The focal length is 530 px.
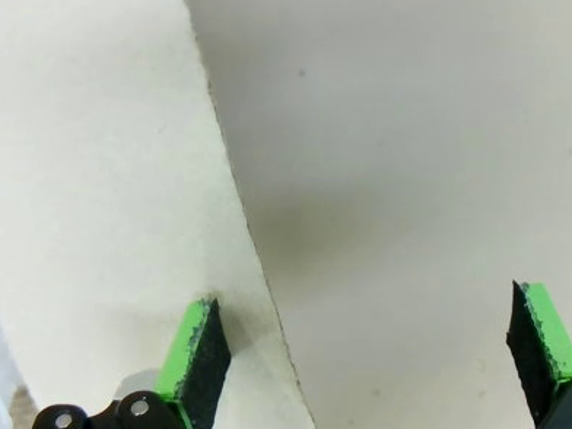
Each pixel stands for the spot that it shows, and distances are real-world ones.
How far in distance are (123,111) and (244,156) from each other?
0.515 feet

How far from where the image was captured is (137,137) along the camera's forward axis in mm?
141

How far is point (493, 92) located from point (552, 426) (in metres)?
0.27

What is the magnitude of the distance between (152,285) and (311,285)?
0.557ft

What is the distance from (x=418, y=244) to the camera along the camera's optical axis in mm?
319

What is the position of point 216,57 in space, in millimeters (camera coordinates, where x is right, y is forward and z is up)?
(-40, 285, 86)

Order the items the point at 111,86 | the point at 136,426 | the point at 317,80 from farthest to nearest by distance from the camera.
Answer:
the point at 317,80 > the point at 111,86 > the point at 136,426

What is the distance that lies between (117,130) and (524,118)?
270 millimetres

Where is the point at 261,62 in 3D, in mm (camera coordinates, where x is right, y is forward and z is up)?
(-14, 289, 85)

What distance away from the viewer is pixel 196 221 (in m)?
0.14

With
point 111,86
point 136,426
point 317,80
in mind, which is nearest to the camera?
point 136,426

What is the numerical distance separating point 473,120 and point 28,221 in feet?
0.85

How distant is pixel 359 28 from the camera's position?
293mm

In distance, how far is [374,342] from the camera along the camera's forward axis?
324 mm

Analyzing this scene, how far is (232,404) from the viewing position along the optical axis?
0.16 m

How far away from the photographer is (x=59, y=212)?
0.15 meters

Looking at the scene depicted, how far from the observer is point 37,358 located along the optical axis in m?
0.17

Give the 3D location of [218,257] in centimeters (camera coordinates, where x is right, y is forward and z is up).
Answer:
(-1.9, 14.7, -1.2)

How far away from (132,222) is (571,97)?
30.4 centimetres

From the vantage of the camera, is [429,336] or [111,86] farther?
[429,336]

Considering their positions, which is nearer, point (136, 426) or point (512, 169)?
point (136, 426)

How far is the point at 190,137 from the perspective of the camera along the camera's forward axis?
139 millimetres
